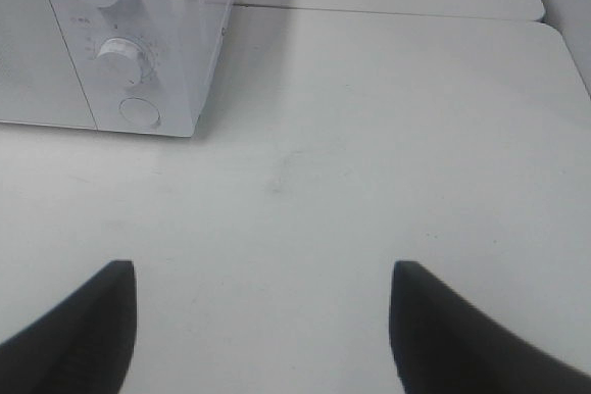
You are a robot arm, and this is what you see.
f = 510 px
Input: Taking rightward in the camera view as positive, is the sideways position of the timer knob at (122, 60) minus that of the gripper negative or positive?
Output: negative
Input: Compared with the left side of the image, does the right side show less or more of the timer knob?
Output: less
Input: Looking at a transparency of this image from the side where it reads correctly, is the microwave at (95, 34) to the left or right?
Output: left
